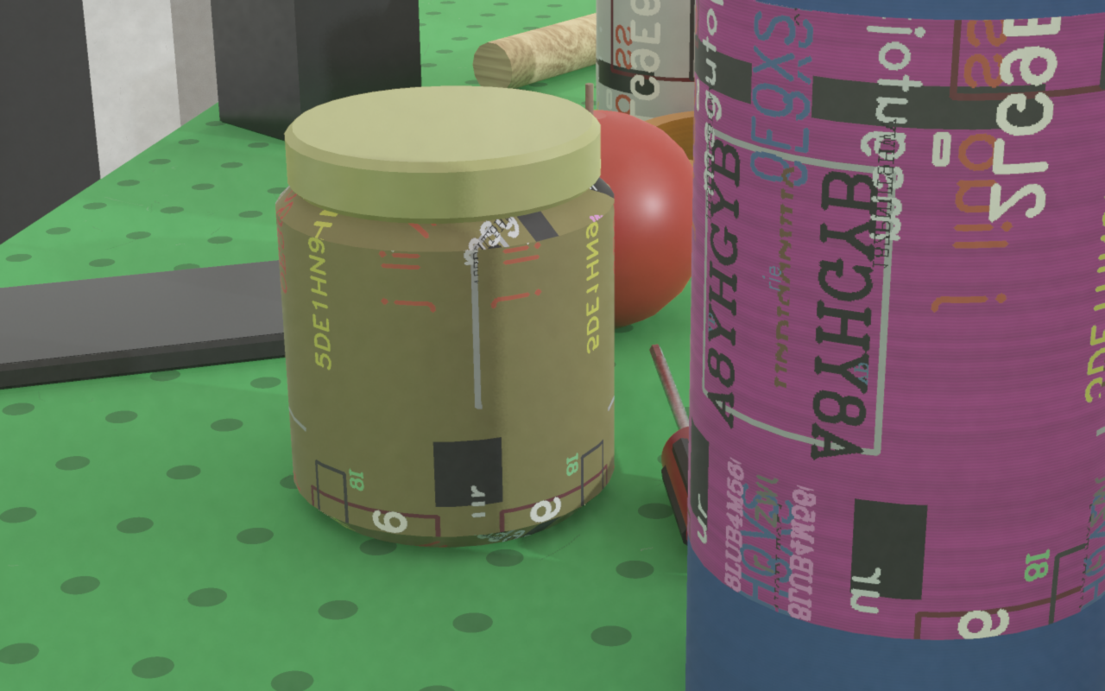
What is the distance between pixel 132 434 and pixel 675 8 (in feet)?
1.077

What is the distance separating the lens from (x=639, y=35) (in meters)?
0.780

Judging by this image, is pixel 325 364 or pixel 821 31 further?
pixel 325 364

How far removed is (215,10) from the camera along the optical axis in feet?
2.781

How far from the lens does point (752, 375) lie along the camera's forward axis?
0.348 metres

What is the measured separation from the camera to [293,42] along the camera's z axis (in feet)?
2.661

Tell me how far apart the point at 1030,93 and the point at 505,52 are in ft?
1.976

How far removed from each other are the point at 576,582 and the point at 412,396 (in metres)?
0.060

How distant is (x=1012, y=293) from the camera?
32.5 cm

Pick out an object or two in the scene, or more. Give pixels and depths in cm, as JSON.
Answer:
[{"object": "jar", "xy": [448, 312], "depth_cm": 44.3}]

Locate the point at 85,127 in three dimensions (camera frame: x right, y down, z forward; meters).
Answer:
(-0.620, -0.289, 2.508)

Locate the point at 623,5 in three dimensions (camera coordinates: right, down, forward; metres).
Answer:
(0.029, -0.140, 0.781)

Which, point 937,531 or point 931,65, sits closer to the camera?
point 931,65

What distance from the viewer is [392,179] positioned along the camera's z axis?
0.436 m

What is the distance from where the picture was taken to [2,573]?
1.516ft

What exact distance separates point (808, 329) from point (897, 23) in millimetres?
57

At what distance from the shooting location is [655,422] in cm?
54.3

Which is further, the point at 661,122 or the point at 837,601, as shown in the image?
the point at 661,122
